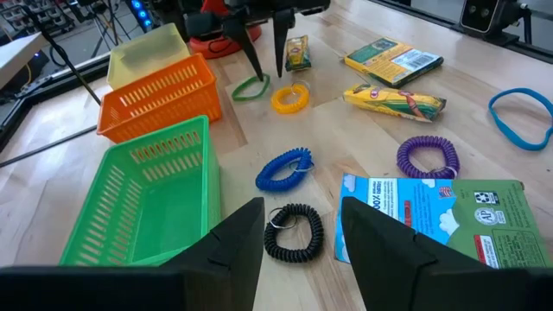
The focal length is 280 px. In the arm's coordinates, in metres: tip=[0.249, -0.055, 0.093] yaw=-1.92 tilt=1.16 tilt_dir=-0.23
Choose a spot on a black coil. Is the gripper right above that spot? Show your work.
Black coil: at (294, 232)
Spot straight below the gripper: (338, 301)
Gap right in the image: about -0.027 m
Gap up in the image: about 0.055 m
Image right, in the arm's axes = (cos(yaw), sin(yaw)) = (cos(-1.92), sin(-1.92)) = (-0.342, -0.940)
Image up, in the arm's axes = (-sin(yaw), cos(yaw)) = (0.940, -0.342)
Move = gap right * image right + gap up * image up = -0.027 * (-0.342, -0.940) + 0.055 * (0.940, -0.342) = (0.061, 0.007) m
New position = tip + move = (0.249, -0.055) + (0.061, 0.007) = (0.310, -0.048) m
Distance to move = sqrt(0.061^2 + 0.007^2) = 0.061 m
Lined up (within 0.02 m)? 0.061 >= 0.02, so no
